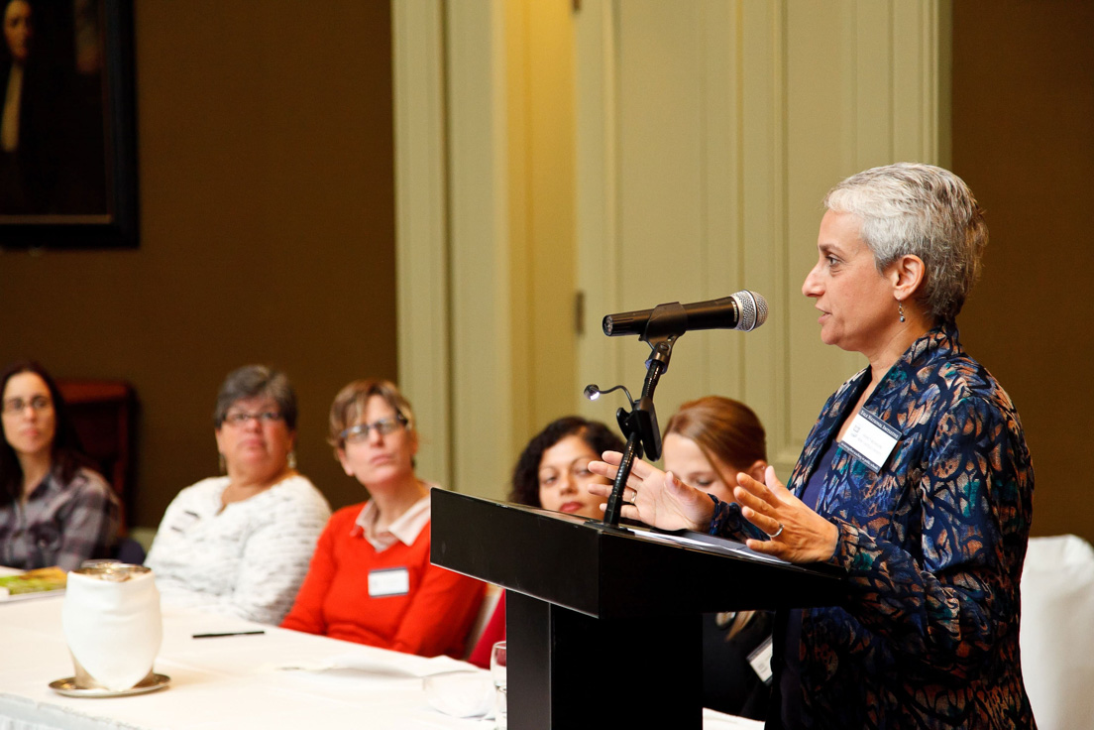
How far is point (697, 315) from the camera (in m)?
4.14
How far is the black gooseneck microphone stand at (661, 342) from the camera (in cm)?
405.7
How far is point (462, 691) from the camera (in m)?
4.60
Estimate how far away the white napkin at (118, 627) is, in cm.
467.6
